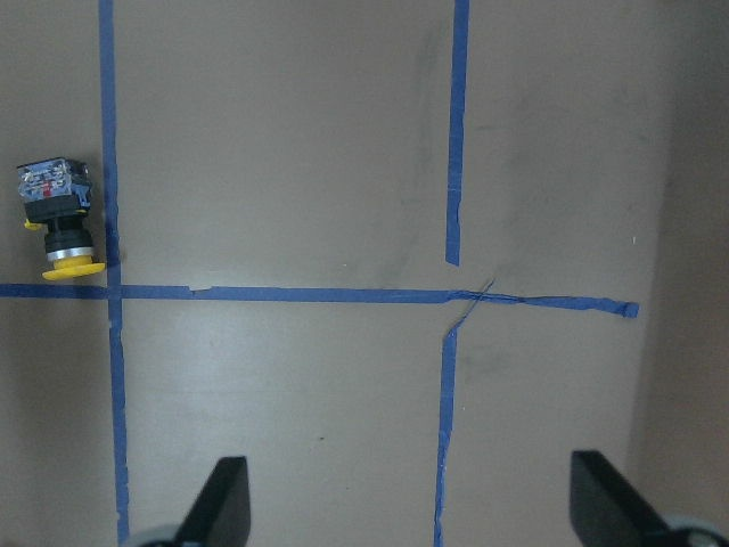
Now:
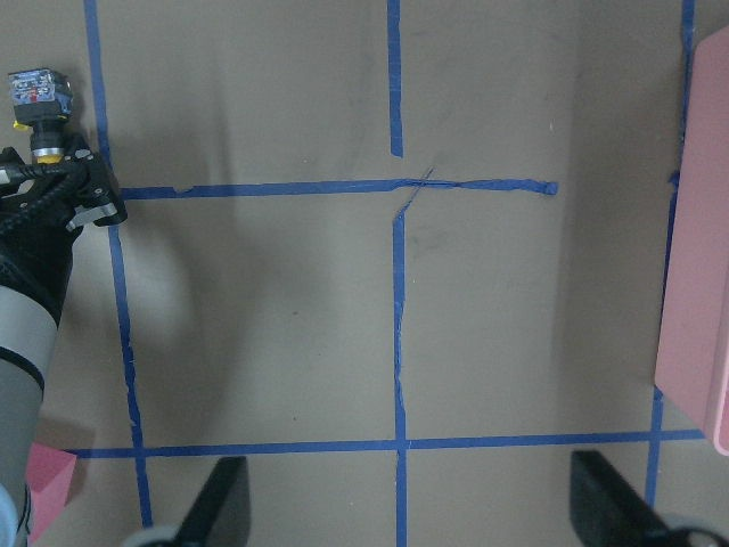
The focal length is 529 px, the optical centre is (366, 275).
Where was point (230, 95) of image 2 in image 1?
[263, 186]
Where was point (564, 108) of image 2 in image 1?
[650, 220]
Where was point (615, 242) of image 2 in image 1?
[703, 374]
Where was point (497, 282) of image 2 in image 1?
[562, 414]
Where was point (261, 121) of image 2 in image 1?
[297, 217]
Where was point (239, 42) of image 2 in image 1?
[277, 128]
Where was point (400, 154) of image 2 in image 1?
[456, 262]
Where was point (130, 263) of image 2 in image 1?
[132, 371]
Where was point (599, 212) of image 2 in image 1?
[686, 340]
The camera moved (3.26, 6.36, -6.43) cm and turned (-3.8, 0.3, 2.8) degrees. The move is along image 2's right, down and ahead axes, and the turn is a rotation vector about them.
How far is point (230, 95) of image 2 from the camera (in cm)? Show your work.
Match in image 1: (263, 186)
Lens distortion: small
With the camera's turn undone = (263, 186) rotated by (3.8, -0.3, -2.8) degrees = (254, 155)
Shift in y = 155 - 95 = 60 px
Pixels from centre = 155 - 275 = -120 px
Depth = (focal length * move down - pixels from centre * move ahead) / shift = (529 * 6.36 - (-120) * (-6.43)) / 60 = (3364.44 - 771.6) / 60 = 2592.84 / 60 = 43.2 cm
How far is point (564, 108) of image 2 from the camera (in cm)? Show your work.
Match in image 1: (650, 220)
Lens distortion: small
With the camera's turn undone = (650, 220) rotated by (3.8, -0.3, -2.8) degrees = (645, 171)
Shift in x = 645 - 564 = 81 px
Pixels from centre = 645 - 366 = 279 px
Depth = (focal length * move right - pixels from centre * move ahead) / shift = (529 * 3.26 - 279 * (-6.43)) / 81 = (1724.54 - (-1793.97)) / 81 = 3518.51 / 81 = 43.4 cm
